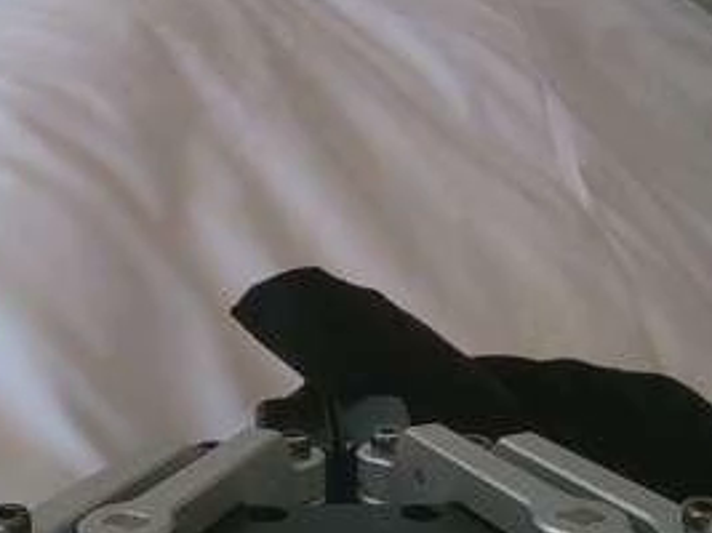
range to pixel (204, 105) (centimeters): 43.0
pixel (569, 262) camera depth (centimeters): 47.8
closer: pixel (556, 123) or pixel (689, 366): pixel (689, 366)
